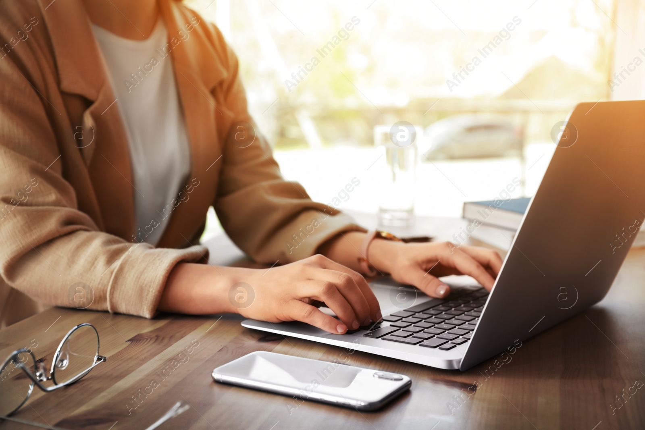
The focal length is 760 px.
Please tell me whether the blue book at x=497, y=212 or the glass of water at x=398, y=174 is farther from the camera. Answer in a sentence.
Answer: Depth comparison of the blue book at x=497, y=212 and the glass of water at x=398, y=174: the farther is the glass of water.
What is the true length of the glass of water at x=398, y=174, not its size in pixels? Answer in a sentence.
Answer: The overall length of the glass of water at x=398, y=174 works out to 152 millimeters.
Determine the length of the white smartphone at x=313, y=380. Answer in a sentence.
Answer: Measured along its longest side, the white smartphone at x=313, y=380 is about 135 millimeters.
